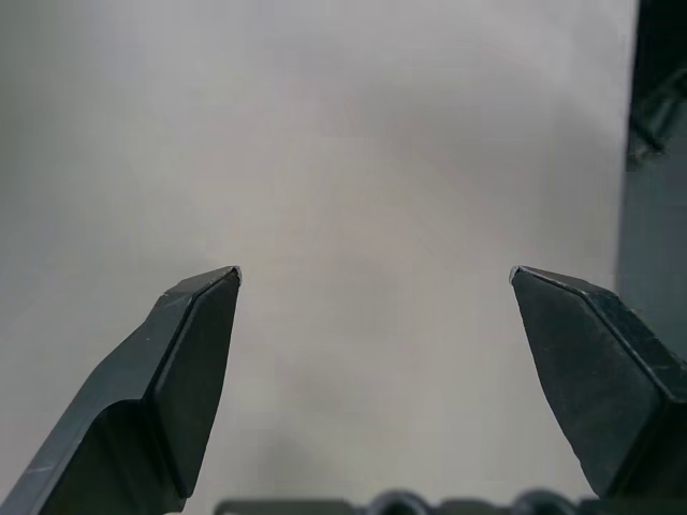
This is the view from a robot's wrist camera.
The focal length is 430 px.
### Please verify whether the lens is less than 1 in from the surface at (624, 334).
nope

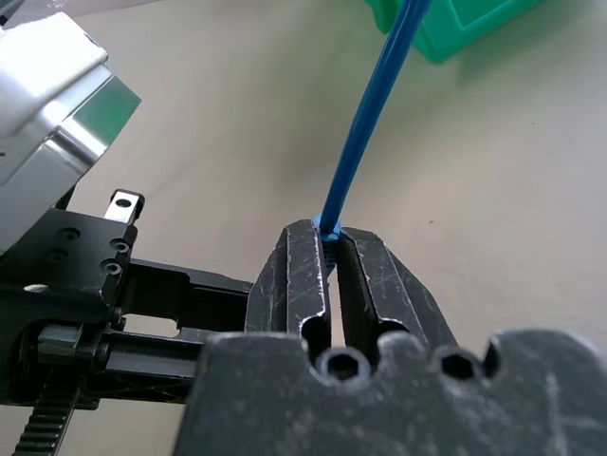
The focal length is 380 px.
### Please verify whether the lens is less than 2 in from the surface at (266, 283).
nope

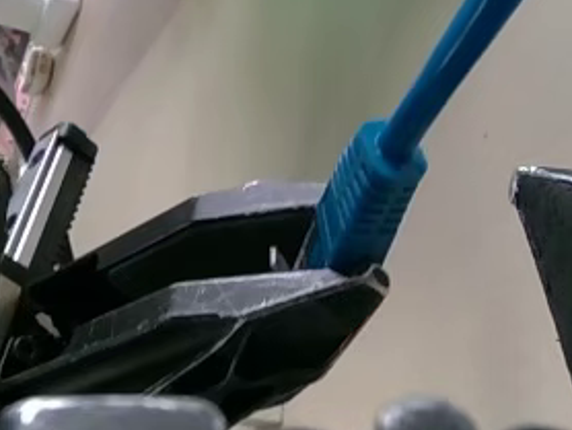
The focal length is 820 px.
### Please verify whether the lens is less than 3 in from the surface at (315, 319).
nope

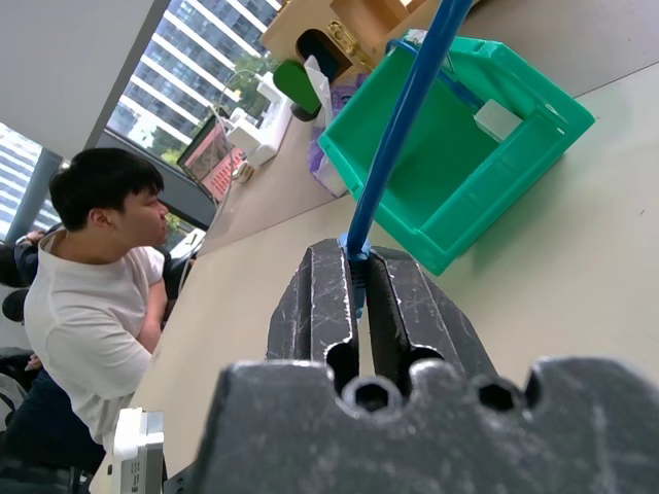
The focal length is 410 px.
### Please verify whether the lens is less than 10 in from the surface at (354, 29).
nope

